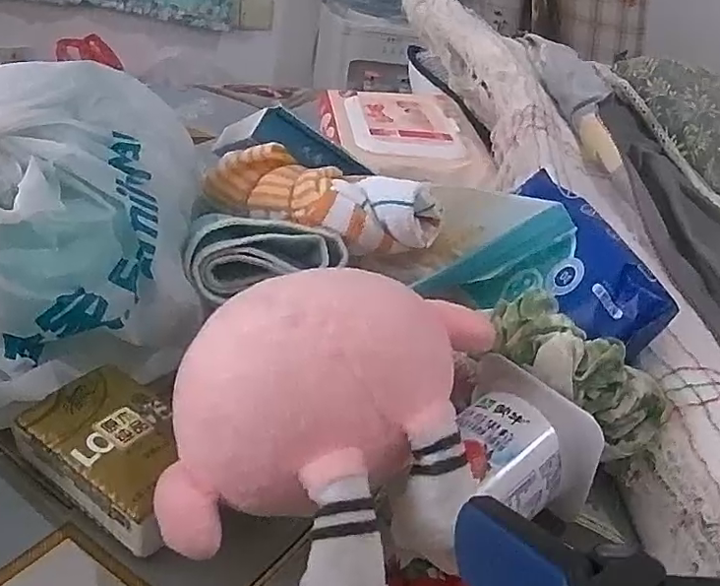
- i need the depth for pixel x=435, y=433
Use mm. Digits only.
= 231
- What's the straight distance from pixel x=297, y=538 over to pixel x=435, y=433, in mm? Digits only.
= 82
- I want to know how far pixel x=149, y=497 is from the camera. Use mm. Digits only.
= 244
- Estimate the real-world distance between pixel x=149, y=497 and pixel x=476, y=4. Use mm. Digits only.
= 1764
